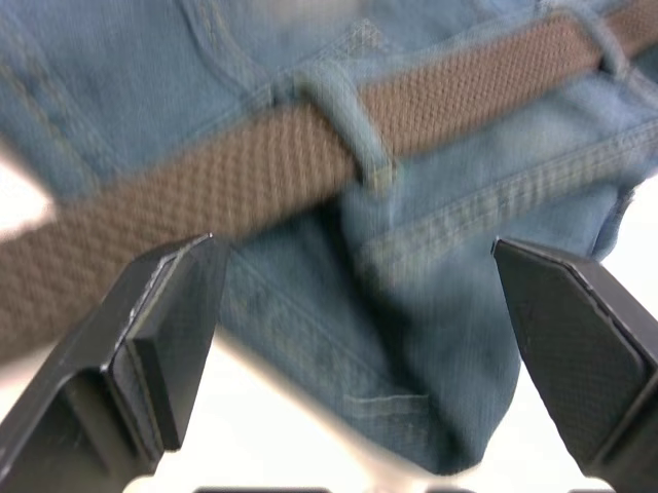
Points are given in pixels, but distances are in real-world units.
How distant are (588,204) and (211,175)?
0.444 ft

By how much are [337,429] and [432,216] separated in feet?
0.218

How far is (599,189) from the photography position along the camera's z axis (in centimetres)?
15.4

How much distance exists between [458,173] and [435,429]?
0.078 m

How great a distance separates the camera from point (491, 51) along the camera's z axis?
157 mm

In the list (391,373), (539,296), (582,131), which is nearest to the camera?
(539,296)

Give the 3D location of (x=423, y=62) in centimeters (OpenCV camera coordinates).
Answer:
(3.3, -6.3, 14.0)

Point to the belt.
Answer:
[206,175]

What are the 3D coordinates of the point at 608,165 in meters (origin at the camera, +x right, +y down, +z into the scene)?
(0.107, -0.030, 0.153)

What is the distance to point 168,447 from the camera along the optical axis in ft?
0.231

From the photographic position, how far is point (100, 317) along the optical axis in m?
0.061

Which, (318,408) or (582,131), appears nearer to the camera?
(318,408)

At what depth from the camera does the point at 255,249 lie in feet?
0.377

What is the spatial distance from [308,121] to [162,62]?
5.6cm

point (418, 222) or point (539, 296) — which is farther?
point (418, 222)

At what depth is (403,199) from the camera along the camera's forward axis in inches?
4.70

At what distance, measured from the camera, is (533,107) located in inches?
6.23

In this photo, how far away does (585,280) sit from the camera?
0.230ft
